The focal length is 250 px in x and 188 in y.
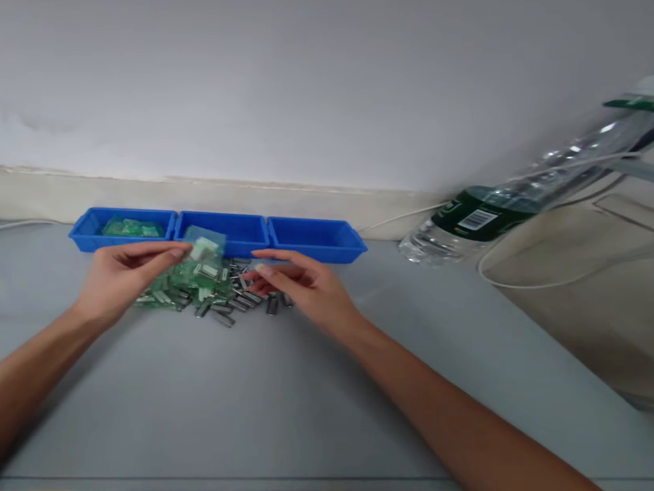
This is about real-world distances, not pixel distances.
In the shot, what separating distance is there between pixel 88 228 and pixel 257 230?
0.28m

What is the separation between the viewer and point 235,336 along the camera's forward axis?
287 mm

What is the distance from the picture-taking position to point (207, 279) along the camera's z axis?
1.000ft

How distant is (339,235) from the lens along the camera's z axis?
0.49 m

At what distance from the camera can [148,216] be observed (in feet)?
1.14

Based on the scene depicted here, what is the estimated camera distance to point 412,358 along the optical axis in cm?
28.0

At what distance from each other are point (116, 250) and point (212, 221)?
0.22 meters

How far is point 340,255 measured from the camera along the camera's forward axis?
445 millimetres

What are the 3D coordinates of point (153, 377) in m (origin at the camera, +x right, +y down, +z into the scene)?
(-0.167, 0.183, 0.216)

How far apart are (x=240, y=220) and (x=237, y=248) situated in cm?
7.6

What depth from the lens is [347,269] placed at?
1.779ft

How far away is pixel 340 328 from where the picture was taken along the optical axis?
0.883ft

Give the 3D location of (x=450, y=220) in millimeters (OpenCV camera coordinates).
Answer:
(166, -49, 480)

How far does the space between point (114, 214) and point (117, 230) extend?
1.78 inches

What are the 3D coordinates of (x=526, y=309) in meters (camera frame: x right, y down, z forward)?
(0.359, 0.165, 0.705)

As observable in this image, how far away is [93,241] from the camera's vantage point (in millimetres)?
270
